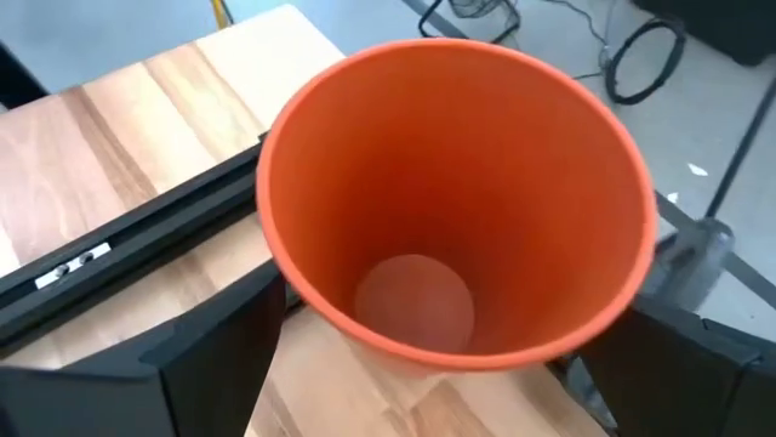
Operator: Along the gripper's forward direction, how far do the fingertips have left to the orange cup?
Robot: 2.1 cm.
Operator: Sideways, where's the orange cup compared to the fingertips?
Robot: 0.9 cm to the right.
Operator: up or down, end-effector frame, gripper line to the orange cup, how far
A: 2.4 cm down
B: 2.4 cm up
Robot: B
